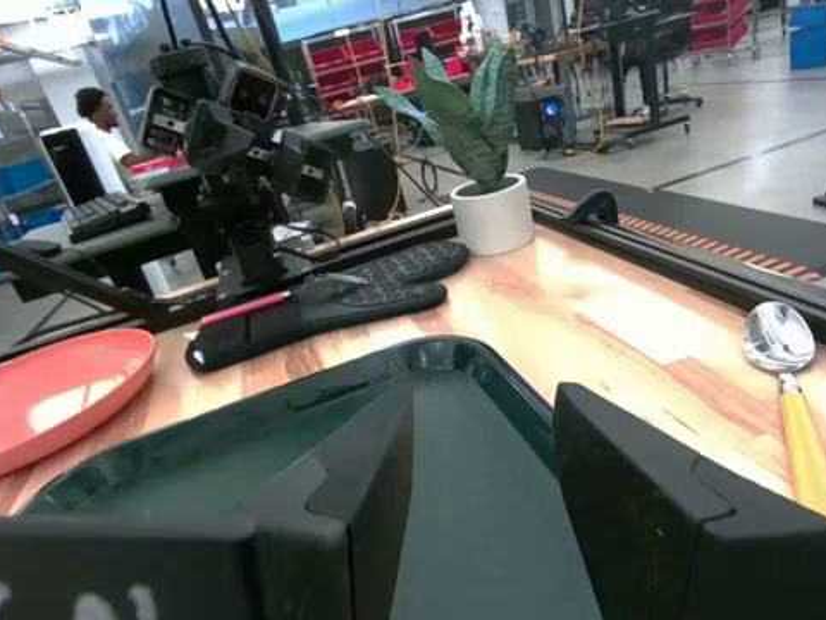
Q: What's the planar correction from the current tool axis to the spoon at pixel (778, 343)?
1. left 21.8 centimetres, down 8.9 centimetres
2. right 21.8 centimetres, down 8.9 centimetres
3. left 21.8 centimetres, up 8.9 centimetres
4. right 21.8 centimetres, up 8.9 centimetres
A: 2
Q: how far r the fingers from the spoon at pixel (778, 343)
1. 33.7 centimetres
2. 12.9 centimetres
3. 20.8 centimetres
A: 1
